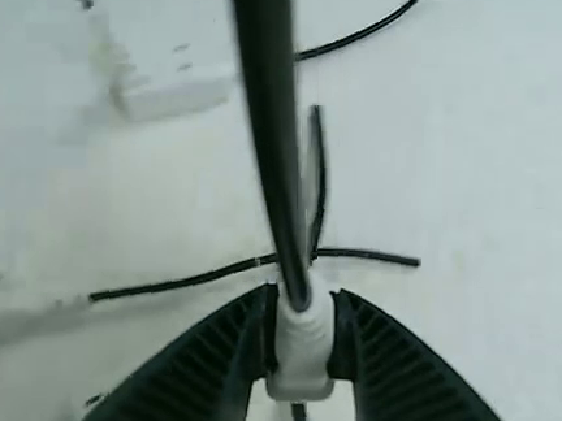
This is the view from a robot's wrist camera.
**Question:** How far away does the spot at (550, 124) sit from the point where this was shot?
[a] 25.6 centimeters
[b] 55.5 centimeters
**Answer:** [a]

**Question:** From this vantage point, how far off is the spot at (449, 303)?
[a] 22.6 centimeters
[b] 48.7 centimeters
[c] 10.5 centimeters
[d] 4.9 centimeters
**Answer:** [a]

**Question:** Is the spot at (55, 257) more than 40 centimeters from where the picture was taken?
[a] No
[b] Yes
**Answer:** [a]

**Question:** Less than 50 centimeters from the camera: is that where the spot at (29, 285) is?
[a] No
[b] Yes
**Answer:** [b]

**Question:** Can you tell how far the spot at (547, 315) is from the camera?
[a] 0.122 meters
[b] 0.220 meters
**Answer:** [b]

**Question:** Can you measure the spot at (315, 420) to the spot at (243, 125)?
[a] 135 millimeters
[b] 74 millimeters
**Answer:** [a]

